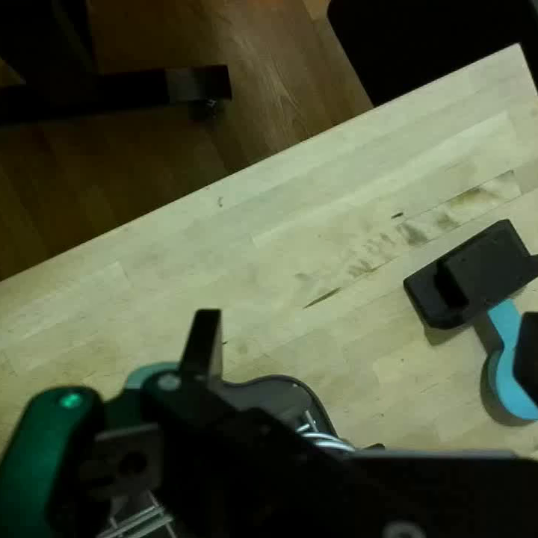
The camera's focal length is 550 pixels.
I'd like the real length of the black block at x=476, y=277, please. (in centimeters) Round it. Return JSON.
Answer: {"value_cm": 10}
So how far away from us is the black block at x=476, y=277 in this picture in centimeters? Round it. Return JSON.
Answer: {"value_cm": 42}
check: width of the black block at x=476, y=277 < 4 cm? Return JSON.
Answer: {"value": false}
